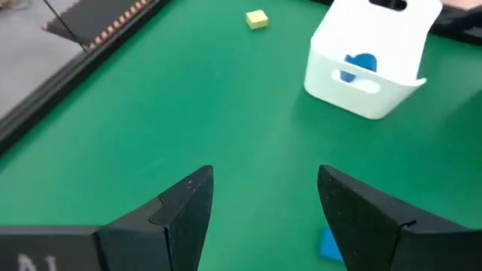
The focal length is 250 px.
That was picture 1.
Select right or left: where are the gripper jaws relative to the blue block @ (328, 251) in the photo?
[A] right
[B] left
[B]
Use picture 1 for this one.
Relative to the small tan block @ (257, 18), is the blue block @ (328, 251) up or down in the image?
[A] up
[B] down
[B]
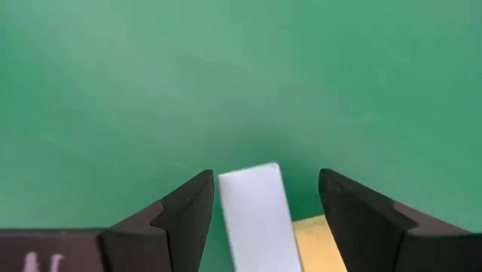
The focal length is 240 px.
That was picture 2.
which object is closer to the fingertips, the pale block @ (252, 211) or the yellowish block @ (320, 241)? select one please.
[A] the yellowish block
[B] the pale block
[B]
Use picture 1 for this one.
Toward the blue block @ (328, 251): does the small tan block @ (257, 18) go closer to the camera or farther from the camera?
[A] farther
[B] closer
[B]
